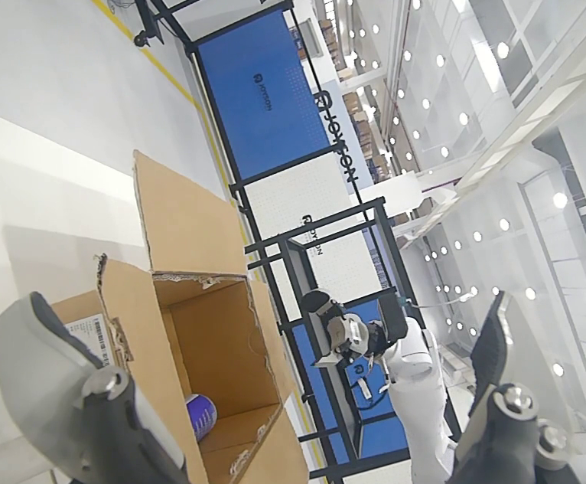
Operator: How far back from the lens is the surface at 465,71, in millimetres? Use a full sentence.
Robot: Looking through the camera, the surface at 465,71 is about 4836 millimetres away.
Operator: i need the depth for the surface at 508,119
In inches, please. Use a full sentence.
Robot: The surface at 508,119 appears at a camera distance of 181.5 inches.
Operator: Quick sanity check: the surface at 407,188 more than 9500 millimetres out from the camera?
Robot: no
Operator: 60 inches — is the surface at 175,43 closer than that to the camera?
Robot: no
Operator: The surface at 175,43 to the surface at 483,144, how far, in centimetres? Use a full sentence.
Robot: The straight-line distance between the surface at 175,43 and the surface at 483,144 is 413.0 centimetres.
